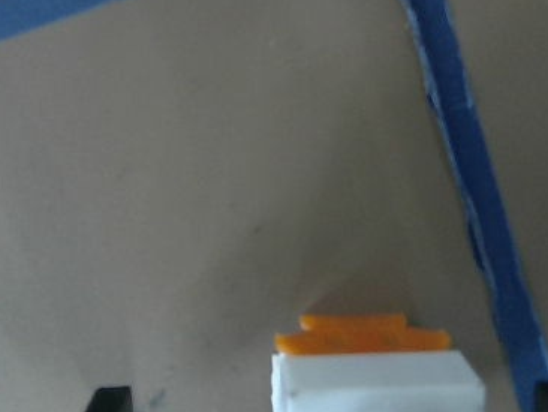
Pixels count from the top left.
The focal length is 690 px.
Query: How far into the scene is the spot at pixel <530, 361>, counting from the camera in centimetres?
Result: I'd say 17.1 cm.
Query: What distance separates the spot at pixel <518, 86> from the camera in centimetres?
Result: I'd say 15.2 cm.
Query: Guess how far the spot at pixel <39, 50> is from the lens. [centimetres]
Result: Looks like 14.3 cm.
